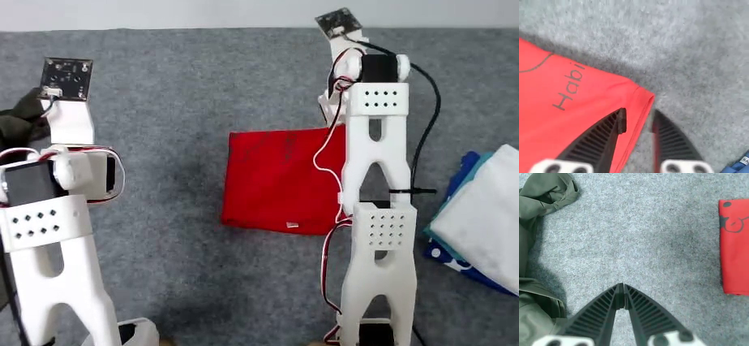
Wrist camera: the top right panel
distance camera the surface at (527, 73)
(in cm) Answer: 17.6 centimeters
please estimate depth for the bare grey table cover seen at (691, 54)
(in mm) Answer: 199 millimeters
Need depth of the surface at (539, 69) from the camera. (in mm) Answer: 177 millimeters
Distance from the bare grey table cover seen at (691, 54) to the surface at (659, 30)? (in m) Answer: 0.049 meters
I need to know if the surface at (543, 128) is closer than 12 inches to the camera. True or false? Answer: true
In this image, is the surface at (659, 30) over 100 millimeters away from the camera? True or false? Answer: true
